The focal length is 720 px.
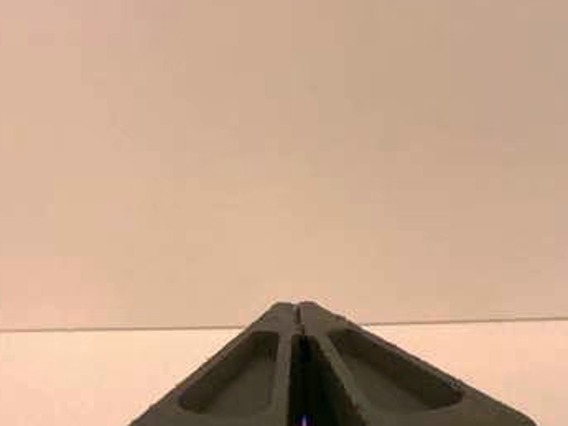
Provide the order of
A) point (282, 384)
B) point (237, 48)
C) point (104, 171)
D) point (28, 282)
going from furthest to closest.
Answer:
point (28, 282), point (104, 171), point (237, 48), point (282, 384)

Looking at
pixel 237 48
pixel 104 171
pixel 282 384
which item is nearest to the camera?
pixel 282 384

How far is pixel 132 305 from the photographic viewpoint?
71.9 centimetres

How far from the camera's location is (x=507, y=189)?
676mm

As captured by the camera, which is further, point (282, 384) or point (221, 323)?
point (221, 323)

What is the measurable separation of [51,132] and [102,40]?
0.10 meters

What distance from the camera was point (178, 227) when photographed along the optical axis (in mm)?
679

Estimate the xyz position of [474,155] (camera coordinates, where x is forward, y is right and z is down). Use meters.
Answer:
(0.658, 0.173, -0.053)

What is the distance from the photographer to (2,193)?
65.3cm

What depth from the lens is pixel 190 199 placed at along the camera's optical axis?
666 mm

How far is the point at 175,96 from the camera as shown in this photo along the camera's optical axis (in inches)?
24.30

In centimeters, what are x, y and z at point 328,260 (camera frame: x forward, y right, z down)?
(70.4, 4.2, 4.7)

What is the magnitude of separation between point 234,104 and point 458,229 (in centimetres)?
24.8

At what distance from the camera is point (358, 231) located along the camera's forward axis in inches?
27.14

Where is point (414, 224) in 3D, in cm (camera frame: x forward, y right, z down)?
(69.0, 12.3, 1.1)

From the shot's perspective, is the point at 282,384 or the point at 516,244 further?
the point at 516,244

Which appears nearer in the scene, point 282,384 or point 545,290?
point 282,384

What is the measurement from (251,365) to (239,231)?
1.896 feet

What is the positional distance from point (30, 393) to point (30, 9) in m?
0.34

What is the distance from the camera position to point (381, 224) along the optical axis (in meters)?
0.69

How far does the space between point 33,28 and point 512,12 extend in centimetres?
39.8

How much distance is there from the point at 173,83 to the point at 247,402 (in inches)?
21.33

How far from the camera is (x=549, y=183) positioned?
675mm
